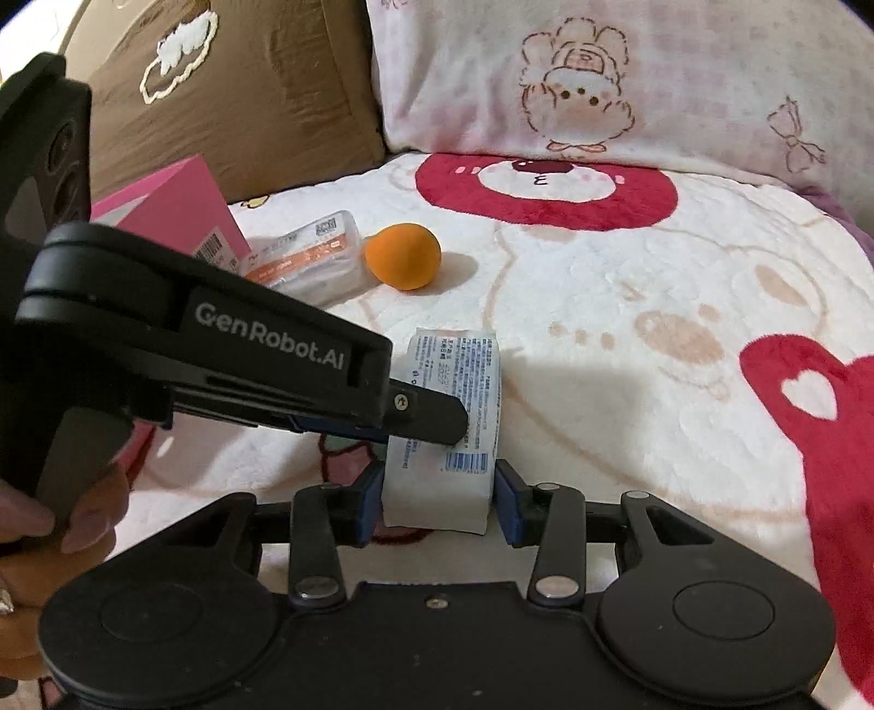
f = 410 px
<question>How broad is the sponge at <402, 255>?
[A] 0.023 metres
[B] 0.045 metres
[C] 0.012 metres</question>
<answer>B</answer>
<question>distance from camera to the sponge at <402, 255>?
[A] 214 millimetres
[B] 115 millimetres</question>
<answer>A</answer>
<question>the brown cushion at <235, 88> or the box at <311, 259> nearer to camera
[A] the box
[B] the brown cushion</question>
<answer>A</answer>
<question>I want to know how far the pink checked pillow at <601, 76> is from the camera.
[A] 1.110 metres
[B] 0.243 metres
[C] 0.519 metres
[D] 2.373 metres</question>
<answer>B</answer>
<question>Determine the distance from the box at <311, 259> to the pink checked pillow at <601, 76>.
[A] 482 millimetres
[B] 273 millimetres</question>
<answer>B</answer>
